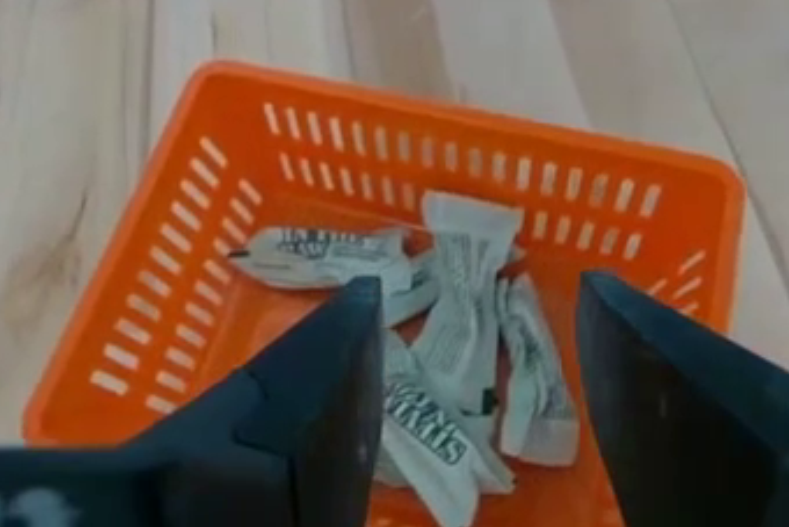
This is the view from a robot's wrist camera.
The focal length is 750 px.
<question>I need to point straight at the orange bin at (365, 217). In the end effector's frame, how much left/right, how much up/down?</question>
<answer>left 1.1 inches; down 1.7 inches</answer>
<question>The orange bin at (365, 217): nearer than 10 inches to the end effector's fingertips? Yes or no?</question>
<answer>yes</answer>
